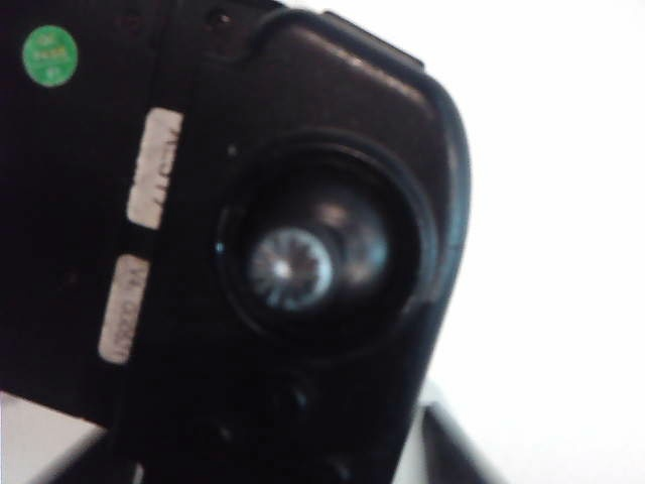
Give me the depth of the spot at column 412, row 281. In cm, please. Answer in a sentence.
Measured from the camera, the spot at column 412, row 281 is 7 centimeters away.
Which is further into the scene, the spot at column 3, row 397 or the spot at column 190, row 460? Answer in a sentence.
Comparing the spot at column 190, row 460 and the spot at column 3, row 397, the more distant object is the spot at column 3, row 397.
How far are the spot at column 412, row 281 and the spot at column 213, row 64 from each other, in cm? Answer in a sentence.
From the spot at column 412, row 281 to the spot at column 213, row 64 it is 4 centimeters.
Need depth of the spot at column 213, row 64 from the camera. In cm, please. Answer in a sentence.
From the viewpoint of this photo, the spot at column 213, row 64 is 7 centimeters away.
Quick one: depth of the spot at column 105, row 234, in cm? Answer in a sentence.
The picture puts the spot at column 105, row 234 at a depth of 8 centimeters.
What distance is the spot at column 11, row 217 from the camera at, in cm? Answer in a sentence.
The estimated depth of the spot at column 11, row 217 from the camera is 8 centimeters.
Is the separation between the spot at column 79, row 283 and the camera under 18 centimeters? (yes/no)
yes
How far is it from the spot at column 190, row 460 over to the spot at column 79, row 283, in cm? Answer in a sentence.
distance from the spot at column 190, row 460 to the spot at column 79, row 283 is roughly 4 centimeters
